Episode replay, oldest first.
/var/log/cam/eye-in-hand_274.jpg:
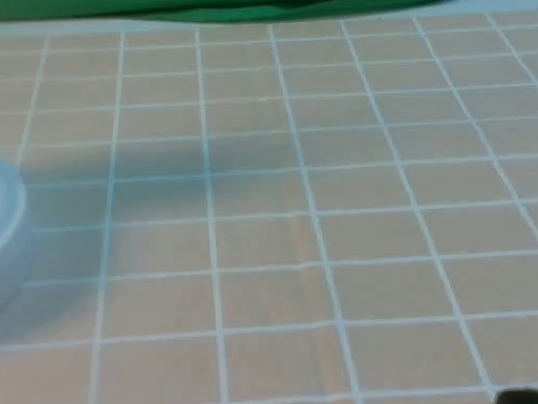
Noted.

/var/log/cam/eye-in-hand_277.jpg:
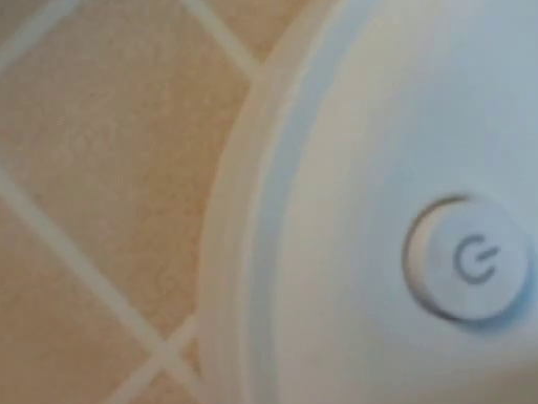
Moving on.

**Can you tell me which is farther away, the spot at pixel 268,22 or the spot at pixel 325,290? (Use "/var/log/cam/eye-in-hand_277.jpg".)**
the spot at pixel 268,22

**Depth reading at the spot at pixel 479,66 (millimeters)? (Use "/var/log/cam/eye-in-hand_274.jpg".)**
576 mm

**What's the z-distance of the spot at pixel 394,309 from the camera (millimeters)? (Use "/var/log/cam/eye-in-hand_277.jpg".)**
118 mm

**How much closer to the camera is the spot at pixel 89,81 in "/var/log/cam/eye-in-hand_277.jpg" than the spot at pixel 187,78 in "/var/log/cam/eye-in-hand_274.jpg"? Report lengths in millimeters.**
425 mm

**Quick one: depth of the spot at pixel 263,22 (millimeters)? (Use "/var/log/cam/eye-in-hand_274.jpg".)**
631 mm

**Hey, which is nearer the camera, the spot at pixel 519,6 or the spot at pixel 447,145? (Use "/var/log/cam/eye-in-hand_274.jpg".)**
the spot at pixel 447,145

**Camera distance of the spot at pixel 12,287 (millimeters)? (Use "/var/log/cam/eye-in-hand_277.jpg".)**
133 mm

